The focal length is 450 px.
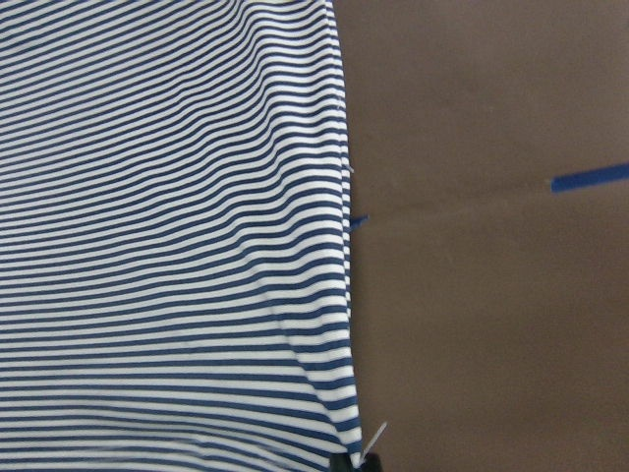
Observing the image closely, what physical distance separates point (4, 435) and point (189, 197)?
200 millimetres

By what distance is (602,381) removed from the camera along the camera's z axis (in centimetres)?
25.1

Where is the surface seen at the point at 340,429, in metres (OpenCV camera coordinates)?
(0.010, 0.081, 0.190)

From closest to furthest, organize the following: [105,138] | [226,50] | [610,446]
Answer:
[610,446]
[226,50]
[105,138]

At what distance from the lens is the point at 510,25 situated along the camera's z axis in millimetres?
268

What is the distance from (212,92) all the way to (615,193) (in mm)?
269

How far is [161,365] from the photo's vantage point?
281 millimetres

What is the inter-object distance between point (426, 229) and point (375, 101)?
0.291 feet

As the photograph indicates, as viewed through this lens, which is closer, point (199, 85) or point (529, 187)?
point (529, 187)

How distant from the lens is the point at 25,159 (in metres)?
0.360

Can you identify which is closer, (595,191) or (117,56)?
(595,191)

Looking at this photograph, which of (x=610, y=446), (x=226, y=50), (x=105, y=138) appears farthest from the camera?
(x=105, y=138)

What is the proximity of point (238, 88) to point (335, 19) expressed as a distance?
80 millimetres

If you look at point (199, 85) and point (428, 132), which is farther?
point (199, 85)

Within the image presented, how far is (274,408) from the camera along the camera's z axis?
0.240 meters

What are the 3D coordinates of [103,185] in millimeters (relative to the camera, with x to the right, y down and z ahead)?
(-160, -37, 344)

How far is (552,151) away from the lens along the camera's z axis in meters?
0.277

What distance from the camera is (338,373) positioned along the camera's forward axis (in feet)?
0.698

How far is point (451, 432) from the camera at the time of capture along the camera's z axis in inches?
10.55

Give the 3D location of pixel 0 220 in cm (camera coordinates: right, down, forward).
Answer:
(-24.9, -1.1, 35.8)

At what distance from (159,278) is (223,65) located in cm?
15.4

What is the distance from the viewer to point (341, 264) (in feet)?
0.790

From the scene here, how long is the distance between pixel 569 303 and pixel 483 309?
0.048 metres
